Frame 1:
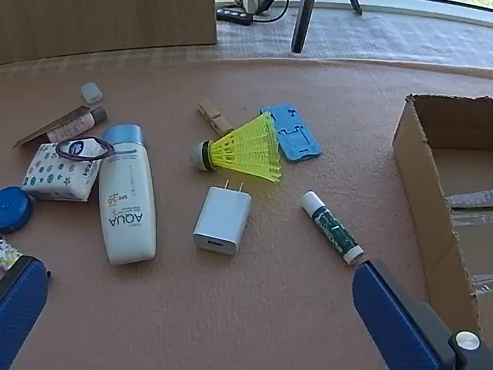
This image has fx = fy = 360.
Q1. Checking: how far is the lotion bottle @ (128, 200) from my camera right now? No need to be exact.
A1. 287 millimeters

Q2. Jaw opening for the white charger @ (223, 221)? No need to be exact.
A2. 37 millimeters

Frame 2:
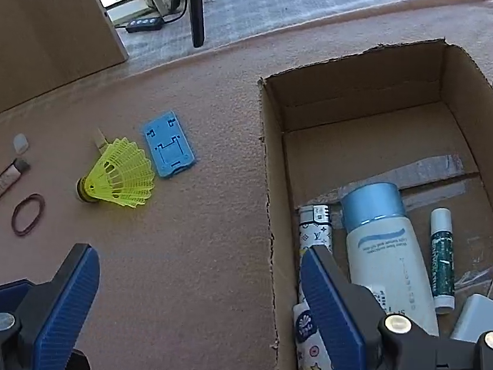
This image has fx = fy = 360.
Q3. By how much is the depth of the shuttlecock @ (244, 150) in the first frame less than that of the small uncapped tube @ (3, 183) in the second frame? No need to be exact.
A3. 114 millimeters

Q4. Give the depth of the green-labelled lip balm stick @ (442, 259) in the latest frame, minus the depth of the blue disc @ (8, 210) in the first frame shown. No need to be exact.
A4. -128 millimeters

